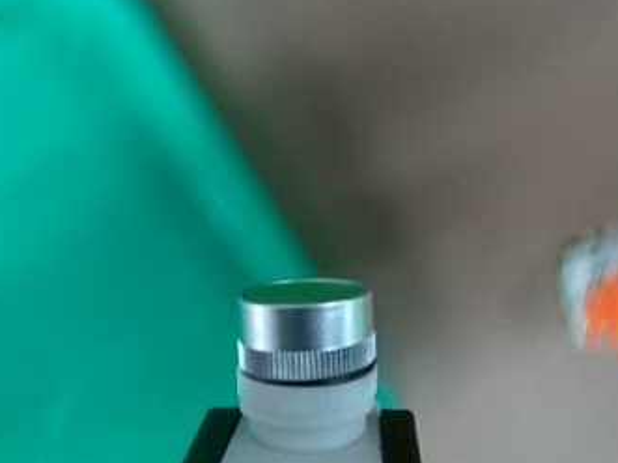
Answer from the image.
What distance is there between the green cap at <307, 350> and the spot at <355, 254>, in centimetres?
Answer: roughly 17.8 cm
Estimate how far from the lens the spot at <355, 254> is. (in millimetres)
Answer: roughly 308 mm
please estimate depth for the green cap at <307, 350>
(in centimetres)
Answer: roughly 13.2 cm
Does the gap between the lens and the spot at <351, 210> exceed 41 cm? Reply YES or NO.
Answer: NO
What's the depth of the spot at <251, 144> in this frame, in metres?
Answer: roughly 0.279 m
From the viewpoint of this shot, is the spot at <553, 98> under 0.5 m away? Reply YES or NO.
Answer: YES
